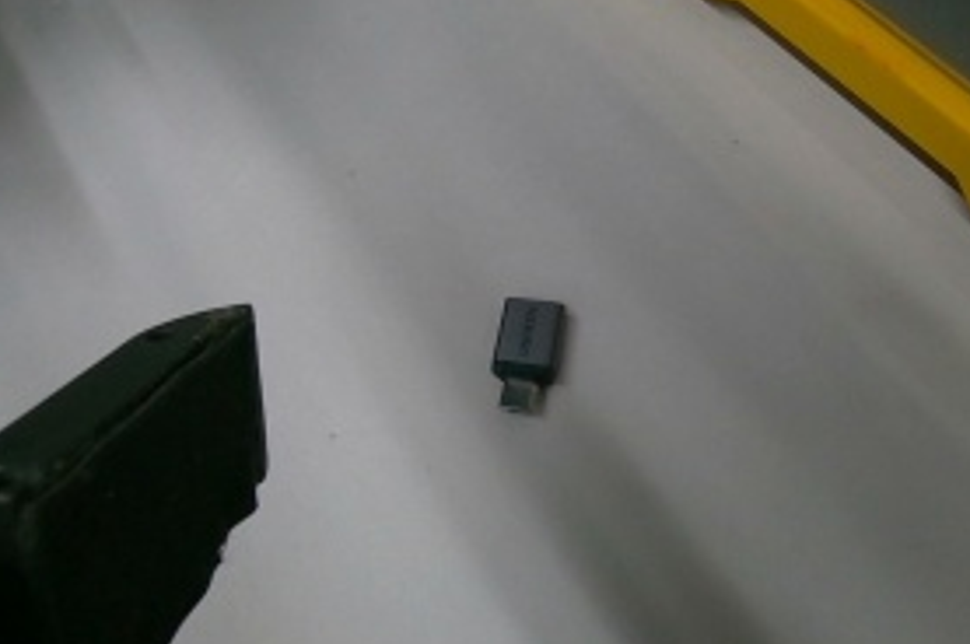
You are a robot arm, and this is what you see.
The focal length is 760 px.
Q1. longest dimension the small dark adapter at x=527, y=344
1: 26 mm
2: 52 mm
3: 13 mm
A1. 1

